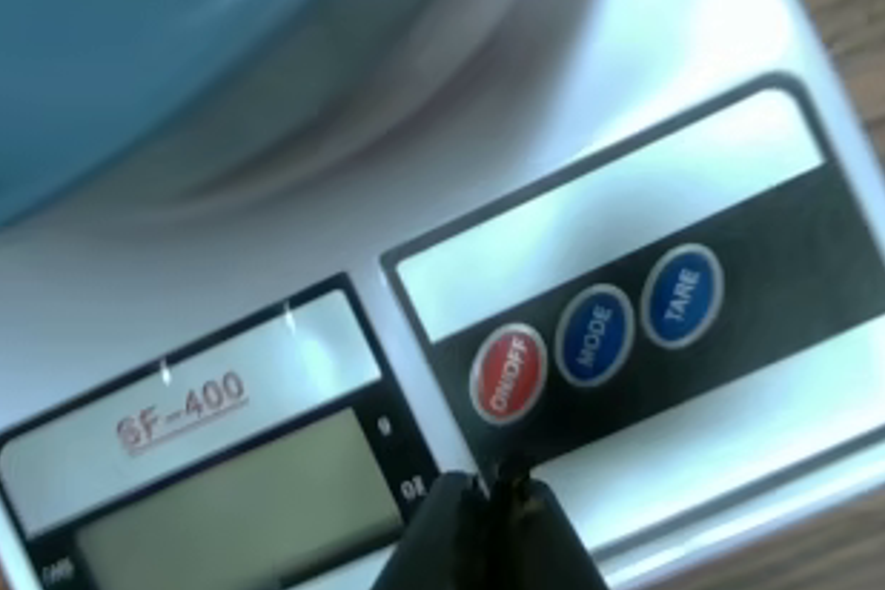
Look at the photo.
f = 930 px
Input: Would cropping away the right half of this picture keep the round blue TARE button at <683, 296> in view?
Output: no
Input: Which side of the scale at <594, 290> would you tap to send it toward the middle of the picture, right or left?
Output: right
Input: Suppose the round blue TARE button at <683, 296> gets flicked horizontally so it crosses the whole picture before leaving. Does it go right or left?
Output: left
